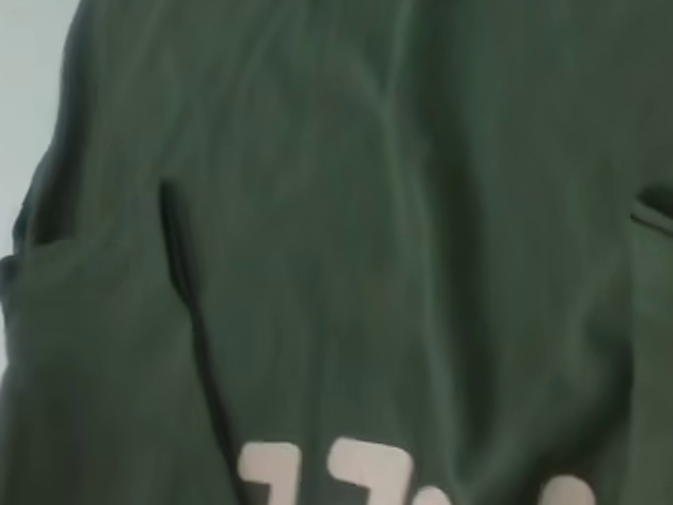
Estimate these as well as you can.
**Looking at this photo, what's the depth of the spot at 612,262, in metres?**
roughly 0.292 metres

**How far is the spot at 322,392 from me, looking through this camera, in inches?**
roughly 13.8 inches

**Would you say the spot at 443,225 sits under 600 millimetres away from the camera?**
yes

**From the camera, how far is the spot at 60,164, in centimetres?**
roughly 51.5 centimetres

